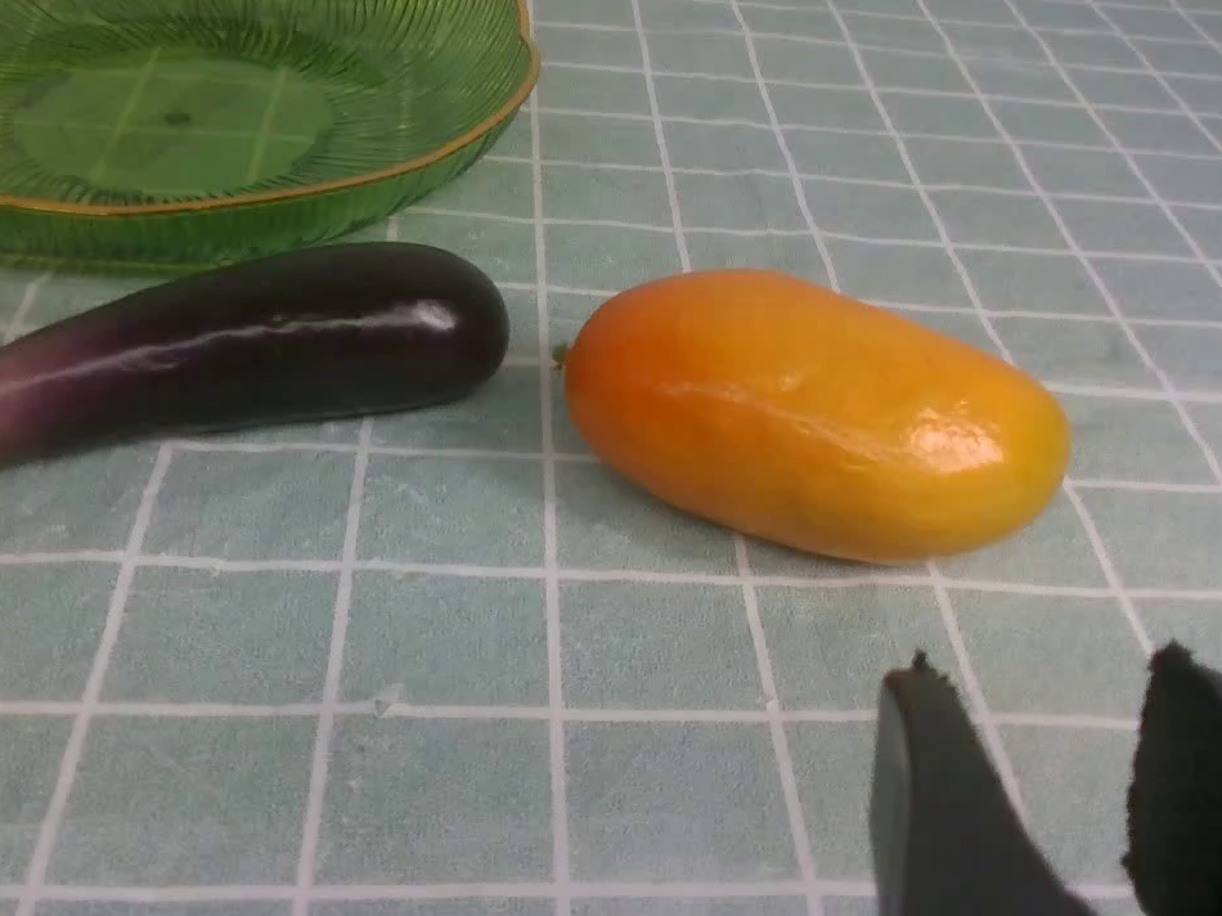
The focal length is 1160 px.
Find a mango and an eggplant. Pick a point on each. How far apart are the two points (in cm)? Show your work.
Mango: at (816, 414), depth ≈ 26.1 cm
Eggplant: at (237, 337), depth ≈ 28.6 cm
Gap in the image plane ≈ 13.9 cm
Depth gap = 28.6 − 26.1 = 2.5 cm
Straight-line distance = √(gap in the image plane² + depth gap²) = √(13.9² + 2.5²) = 14.1 cm
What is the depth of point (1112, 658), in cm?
28.1
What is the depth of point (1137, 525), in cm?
31.7
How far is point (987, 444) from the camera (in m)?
0.264
